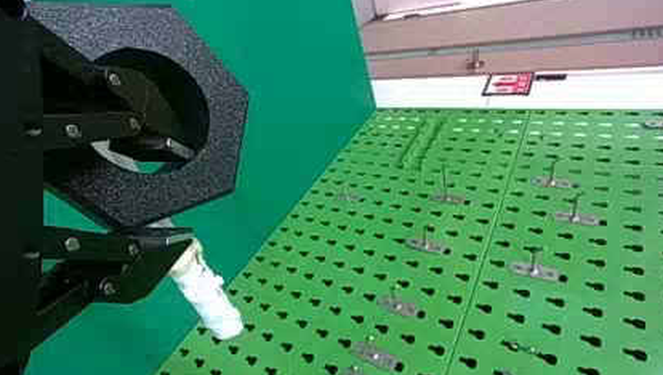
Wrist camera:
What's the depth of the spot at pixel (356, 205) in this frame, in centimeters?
~88.5 centimeters

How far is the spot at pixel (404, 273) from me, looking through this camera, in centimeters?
~68.7 centimeters

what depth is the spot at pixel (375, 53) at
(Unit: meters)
~2.044 meters

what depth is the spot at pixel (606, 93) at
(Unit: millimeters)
~1126 millimeters

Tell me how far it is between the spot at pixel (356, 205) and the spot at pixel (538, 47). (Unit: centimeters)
~132.3 centimeters

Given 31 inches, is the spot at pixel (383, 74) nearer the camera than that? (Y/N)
N

